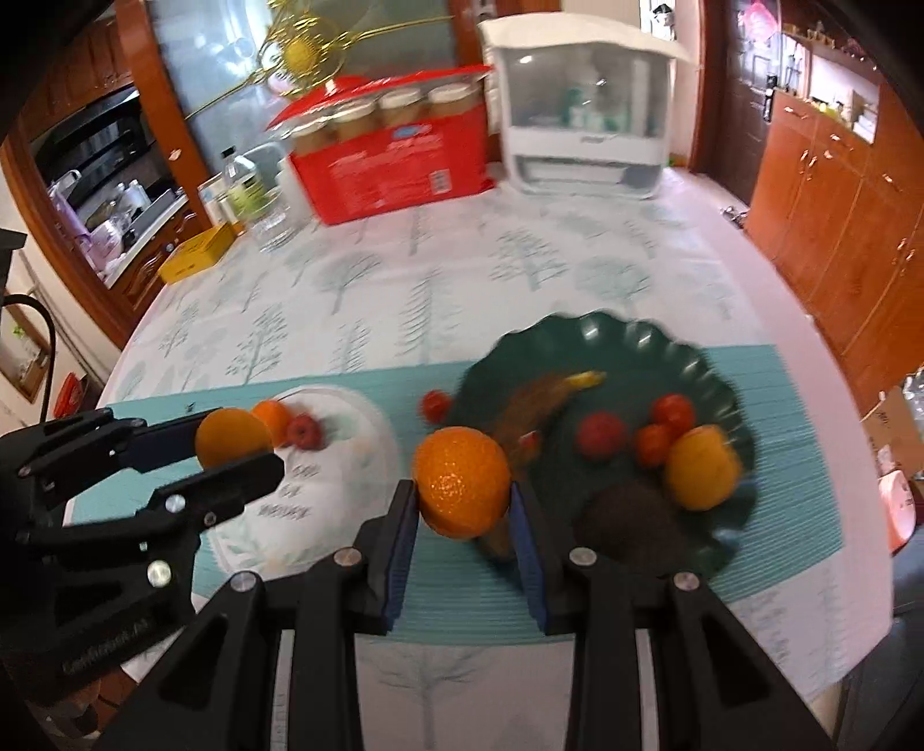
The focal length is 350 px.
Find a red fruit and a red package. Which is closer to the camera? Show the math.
Red fruit: at (601, 431), depth ≈ 22.4 cm
Red package: at (370, 147), depth ≈ 39.2 cm
Compare the depths: 22.4 < 39.2
Closer to the camera: red fruit
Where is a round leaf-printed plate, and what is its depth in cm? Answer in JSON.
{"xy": [332, 489], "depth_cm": 26.1}
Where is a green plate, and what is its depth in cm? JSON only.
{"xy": [643, 363], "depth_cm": 26.9}
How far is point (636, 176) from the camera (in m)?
0.424
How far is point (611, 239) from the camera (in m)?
0.391
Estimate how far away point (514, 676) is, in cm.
17.1
